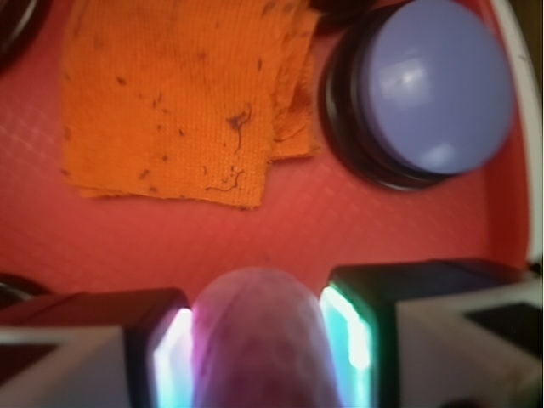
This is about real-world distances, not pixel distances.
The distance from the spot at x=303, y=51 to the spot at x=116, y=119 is 77 mm.
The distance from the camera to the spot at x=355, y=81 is 110 mm.
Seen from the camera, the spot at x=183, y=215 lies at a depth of 137 mm.
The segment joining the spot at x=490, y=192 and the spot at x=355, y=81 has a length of 104 mm.
